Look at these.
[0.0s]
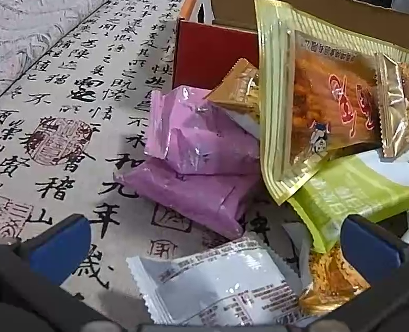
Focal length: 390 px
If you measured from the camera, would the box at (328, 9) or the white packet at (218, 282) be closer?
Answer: The nearer one is the white packet.
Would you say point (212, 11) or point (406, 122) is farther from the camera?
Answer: Point (212, 11), by depth.
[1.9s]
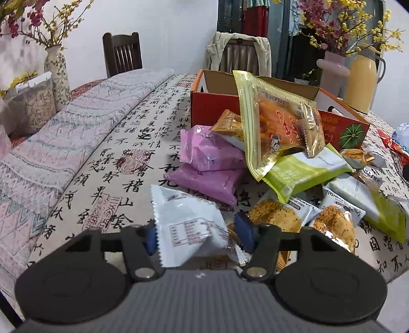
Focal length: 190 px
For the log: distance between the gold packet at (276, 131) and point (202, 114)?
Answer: It comes to 12.9 centimeters.
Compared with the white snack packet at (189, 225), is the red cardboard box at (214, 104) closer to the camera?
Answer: no
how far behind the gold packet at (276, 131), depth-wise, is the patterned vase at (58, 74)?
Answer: 18.9 centimeters.
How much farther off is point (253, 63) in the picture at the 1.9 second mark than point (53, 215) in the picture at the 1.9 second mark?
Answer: Around 113.3 centimeters deeper.
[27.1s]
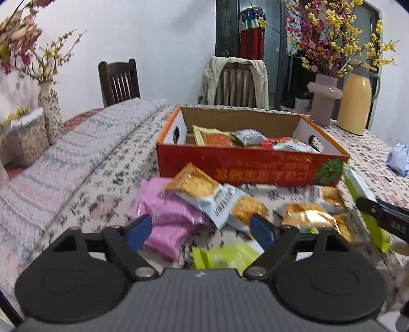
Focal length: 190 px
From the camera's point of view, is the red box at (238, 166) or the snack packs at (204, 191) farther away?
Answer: The red box is the farther one.
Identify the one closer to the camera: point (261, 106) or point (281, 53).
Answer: point (261, 106)
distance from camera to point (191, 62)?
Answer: Estimated at 176.1 centimeters.
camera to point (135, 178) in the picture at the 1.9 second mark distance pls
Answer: The depth is 21.4 centimeters.
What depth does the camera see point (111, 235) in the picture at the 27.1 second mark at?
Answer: Roughly 8.4 centimeters.
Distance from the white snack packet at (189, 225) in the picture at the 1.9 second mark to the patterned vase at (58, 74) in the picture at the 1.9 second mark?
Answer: Just about 53.3 centimeters.
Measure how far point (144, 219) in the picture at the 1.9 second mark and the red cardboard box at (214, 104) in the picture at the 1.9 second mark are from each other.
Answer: 17.6 centimeters
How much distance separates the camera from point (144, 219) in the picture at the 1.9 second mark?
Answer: Somewhere near 17.0 centimeters.
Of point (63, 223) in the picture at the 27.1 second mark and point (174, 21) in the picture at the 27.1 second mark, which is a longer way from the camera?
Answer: Probably point (174, 21) in the picture at the 27.1 second mark.
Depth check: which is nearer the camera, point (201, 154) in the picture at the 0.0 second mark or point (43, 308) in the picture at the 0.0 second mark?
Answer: That would be point (43, 308) in the picture at the 0.0 second mark.
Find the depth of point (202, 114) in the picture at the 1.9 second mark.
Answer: I'd estimate 26.6 centimeters.
